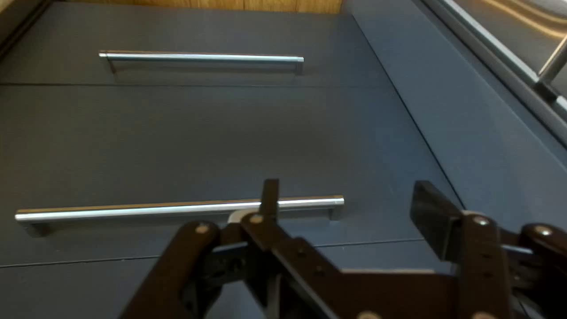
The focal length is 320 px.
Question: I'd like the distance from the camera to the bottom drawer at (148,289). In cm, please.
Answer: 8.6 centimetres

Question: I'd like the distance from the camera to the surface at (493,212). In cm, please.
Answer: 38.3 centimetres

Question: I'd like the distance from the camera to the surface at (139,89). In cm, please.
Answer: 55.4 centimetres

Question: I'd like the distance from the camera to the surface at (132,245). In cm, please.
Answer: 35.6 centimetres

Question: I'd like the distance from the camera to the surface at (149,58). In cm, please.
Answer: 59.2 centimetres

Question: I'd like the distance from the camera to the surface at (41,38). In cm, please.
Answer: 64.8 centimetres

